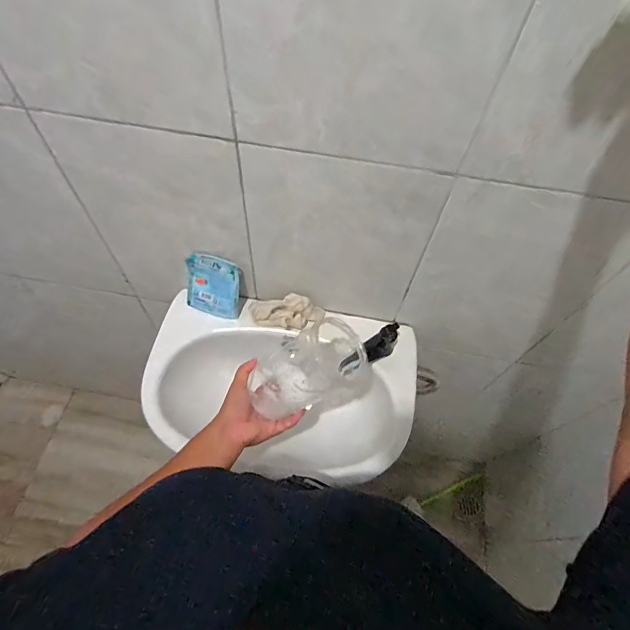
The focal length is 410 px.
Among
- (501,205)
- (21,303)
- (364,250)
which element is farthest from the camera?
(21,303)

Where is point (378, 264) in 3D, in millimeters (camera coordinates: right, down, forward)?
(93, -73, 595)

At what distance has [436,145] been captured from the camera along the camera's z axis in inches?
16.61

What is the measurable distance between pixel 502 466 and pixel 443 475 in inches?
7.58

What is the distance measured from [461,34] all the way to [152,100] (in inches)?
12.11

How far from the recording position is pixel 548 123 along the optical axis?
0.378 m

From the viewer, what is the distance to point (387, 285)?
638 mm

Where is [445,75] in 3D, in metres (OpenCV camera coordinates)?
(0.116, -0.213, 0.362)

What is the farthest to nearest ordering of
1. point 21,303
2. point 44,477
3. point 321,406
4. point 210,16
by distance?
point 44,477 > point 21,303 > point 321,406 > point 210,16

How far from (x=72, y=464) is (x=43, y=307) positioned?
568 mm

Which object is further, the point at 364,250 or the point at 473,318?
the point at 473,318

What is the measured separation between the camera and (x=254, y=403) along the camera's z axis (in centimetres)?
58.2

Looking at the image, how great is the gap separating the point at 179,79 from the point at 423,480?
4.253 feet

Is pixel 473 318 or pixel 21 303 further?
pixel 21 303

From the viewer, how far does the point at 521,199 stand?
457mm

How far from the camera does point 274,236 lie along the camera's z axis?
0.589 m

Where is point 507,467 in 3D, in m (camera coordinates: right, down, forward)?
(0.553, 0.440, 1.176)

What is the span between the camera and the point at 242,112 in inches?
16.66

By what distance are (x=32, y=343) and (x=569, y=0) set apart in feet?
5.017

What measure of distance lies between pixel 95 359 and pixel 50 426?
0.260m

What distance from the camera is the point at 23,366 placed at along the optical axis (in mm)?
1324

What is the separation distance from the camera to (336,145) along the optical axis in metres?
0.442
